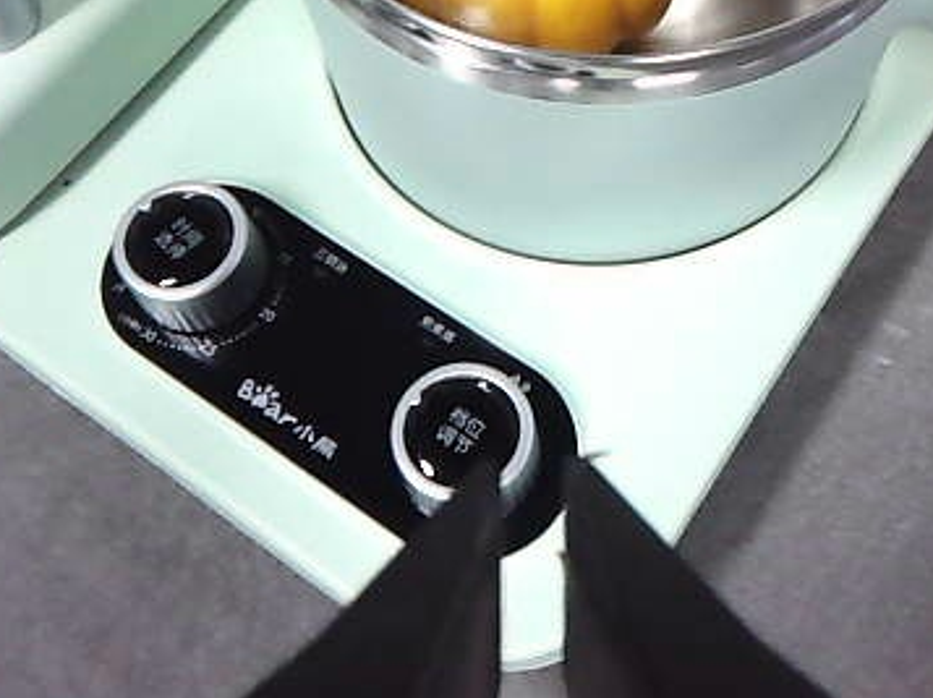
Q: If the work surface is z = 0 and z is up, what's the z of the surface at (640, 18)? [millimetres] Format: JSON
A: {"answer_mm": 79}
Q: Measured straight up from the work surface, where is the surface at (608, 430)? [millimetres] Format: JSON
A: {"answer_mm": 55}
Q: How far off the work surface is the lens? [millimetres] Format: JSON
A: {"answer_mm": 331}
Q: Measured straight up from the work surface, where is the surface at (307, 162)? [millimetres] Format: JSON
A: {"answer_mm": 55}
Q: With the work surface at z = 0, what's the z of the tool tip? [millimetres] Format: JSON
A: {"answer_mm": 208}
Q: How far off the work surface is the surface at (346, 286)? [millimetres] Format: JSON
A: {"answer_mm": 57}
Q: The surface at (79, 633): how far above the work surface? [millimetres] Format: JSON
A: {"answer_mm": 0}
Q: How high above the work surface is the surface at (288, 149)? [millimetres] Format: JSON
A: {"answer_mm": 56}
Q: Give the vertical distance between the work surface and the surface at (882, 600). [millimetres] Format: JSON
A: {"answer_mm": 0}
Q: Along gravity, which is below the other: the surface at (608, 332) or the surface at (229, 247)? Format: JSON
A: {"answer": "surface at (608, 332)"}
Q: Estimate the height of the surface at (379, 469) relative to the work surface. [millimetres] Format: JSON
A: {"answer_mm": 58}
